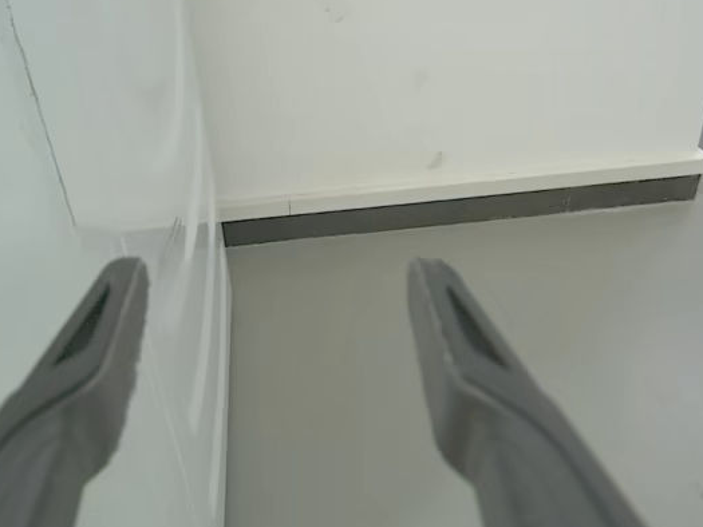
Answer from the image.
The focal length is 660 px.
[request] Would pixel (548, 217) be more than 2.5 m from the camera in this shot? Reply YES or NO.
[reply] NO.
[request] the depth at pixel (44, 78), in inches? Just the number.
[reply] 8.9
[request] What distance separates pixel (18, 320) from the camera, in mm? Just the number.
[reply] 271
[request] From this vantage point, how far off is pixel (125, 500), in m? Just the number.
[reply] 0.355
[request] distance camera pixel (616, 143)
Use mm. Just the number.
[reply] 975
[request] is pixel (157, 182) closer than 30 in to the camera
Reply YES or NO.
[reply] YES.
